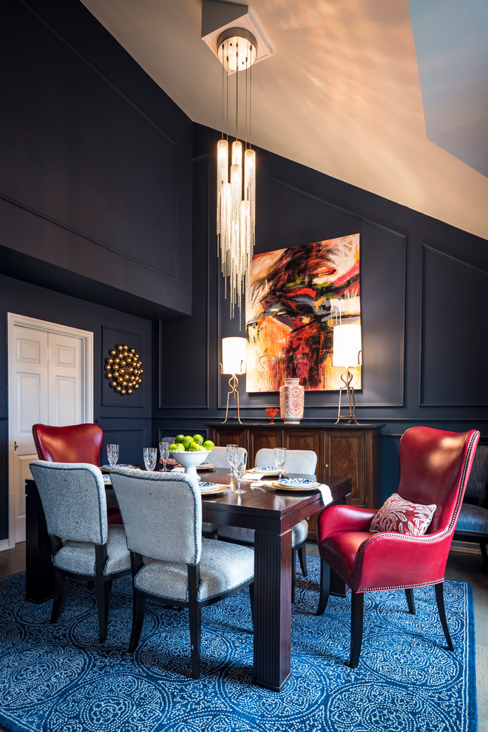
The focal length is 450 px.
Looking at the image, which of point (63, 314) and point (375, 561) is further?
point (63, 314)

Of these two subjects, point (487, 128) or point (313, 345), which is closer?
point (487, 128)

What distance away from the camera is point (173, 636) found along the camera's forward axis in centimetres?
230

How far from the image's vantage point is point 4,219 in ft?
10.9

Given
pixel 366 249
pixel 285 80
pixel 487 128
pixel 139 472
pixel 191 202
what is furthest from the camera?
pixel 191 202

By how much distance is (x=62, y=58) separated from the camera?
396 cm

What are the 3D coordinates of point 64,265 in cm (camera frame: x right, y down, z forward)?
(-151, -84, 383)

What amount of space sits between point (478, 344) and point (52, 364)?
3.99 metres

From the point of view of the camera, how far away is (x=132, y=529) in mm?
2043

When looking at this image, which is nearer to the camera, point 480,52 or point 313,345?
point 480,52

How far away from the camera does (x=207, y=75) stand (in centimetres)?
446

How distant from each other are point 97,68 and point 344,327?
3.41 meters

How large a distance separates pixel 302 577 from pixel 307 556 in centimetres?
52

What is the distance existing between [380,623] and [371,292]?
115 inches

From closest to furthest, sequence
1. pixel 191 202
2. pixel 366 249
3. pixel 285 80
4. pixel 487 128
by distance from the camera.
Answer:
pixel 487 128
pixel 285 80
pixel 366 249
pixel 191 202

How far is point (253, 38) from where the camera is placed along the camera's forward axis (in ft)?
10.9

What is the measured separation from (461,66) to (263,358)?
327 centimetres

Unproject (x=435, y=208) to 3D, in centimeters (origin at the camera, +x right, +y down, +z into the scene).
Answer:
(167, -137, 396)

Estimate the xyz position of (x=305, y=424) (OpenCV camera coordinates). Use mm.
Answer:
(550, 530, 4098)

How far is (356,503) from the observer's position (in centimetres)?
388

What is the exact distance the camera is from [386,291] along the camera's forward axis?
436 centimetres

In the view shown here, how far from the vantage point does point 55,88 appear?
3.88 meters

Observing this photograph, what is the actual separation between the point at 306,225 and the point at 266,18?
2034 mm
